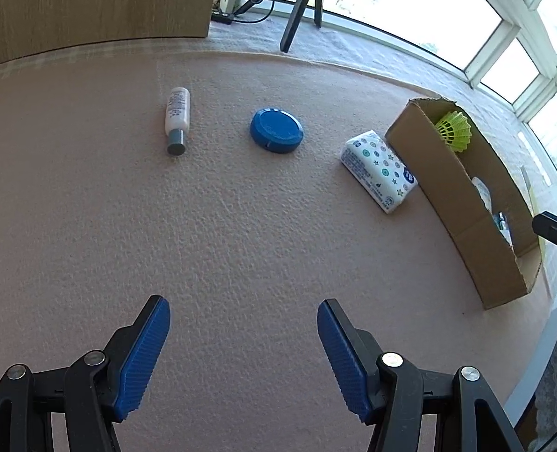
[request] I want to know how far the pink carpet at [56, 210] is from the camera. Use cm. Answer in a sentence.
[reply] The distance between the lens and the pink carpet at [56, 210] is 16.2 cm.
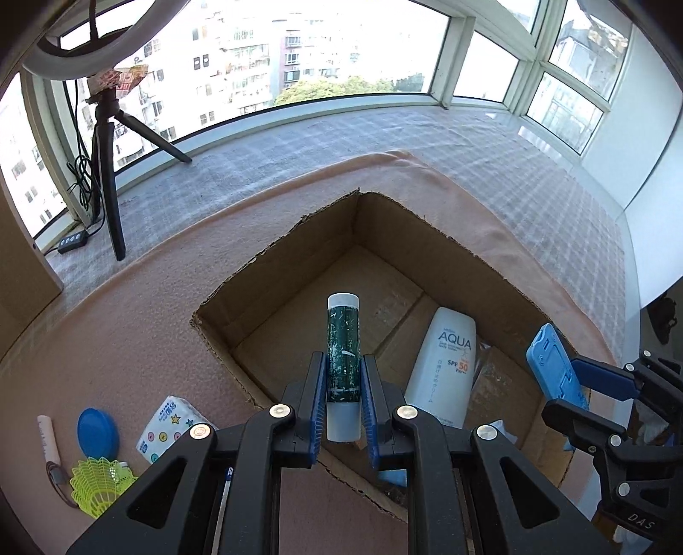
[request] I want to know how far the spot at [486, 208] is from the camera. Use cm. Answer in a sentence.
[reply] The distance between the lens and the spot at [486, 208] is 31.9 cm.
